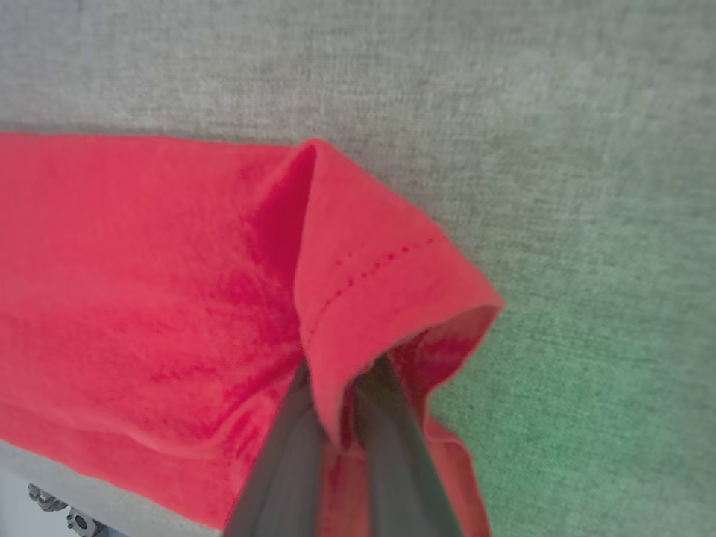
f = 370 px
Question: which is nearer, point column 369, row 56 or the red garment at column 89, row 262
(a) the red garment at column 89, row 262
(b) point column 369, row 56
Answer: (b)

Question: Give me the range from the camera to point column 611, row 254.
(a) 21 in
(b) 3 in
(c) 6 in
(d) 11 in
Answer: (b)

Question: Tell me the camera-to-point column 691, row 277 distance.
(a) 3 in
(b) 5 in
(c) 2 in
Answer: (a)

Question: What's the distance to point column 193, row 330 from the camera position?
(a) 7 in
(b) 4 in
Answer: (b)

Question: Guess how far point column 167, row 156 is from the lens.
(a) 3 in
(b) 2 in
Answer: (a)

